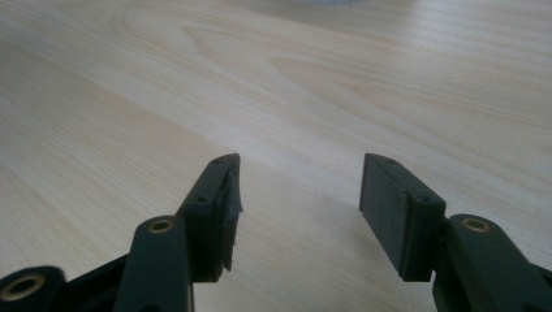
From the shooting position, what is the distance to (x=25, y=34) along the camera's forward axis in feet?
0.937

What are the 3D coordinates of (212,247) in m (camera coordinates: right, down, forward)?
(-0.016, 0.023, 0.070)

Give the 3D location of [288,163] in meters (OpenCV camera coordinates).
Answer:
(0.007, 0.004, 0.148)

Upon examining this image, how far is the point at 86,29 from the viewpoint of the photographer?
0.855 feet

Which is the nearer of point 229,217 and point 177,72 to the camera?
point 229,217

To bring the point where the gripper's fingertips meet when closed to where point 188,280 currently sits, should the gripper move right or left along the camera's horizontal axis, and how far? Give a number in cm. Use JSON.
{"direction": "left", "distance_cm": 2.5}

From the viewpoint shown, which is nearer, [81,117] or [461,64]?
[461,64]

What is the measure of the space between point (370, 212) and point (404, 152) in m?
0.050

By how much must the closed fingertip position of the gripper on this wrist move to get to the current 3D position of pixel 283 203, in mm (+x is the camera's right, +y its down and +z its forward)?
(-5, 17, 27)

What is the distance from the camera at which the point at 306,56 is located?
0.577 ft

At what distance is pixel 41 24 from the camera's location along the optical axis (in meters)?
0.287

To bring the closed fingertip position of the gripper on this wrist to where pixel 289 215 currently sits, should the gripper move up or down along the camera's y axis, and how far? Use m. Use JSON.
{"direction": "down", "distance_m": 0.022}

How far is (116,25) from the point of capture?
24.9 centimetres

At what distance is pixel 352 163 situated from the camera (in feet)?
0.455

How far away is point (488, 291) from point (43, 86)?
1.025 ft

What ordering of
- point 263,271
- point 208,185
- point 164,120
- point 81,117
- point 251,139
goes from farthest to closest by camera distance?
point 81,117
point 164,120
point 251,139
point 263,271
point 208,185

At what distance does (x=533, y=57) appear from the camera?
13.7cm

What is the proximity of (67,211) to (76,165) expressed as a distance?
3.2 centimetres

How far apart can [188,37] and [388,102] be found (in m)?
0.156

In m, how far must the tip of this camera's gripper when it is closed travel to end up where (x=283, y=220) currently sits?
0.034

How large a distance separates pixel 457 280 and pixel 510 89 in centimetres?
11.6

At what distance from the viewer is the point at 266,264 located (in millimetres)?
129

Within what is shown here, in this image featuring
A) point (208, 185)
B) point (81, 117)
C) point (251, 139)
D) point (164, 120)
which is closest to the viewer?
point (208, 185)

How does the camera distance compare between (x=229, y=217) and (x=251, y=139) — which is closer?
(x=229, y=217)

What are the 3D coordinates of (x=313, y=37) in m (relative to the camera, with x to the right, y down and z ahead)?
(0.024, -0.076, 0.182)

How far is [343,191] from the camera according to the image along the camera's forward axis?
13.4cm
